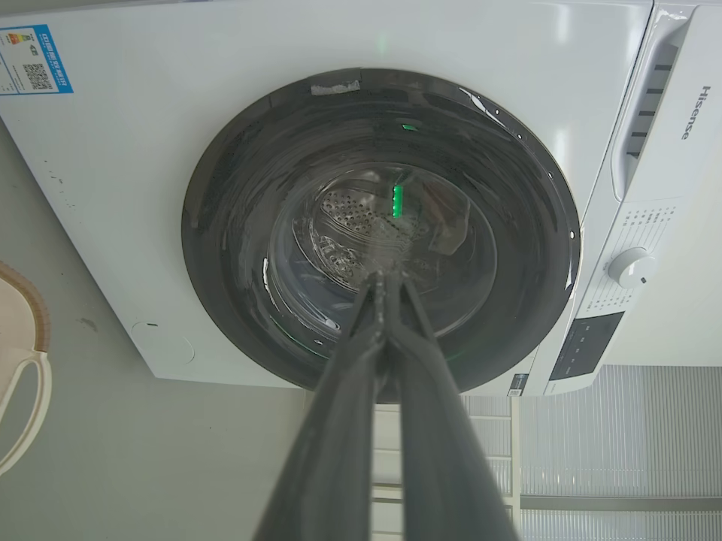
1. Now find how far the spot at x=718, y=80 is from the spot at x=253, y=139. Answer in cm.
I get 47.1 cm.
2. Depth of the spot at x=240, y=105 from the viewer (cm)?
39.3 cm, roughly.
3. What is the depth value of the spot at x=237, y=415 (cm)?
112.2 cm, roughly.
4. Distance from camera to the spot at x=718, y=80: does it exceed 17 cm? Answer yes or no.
yes
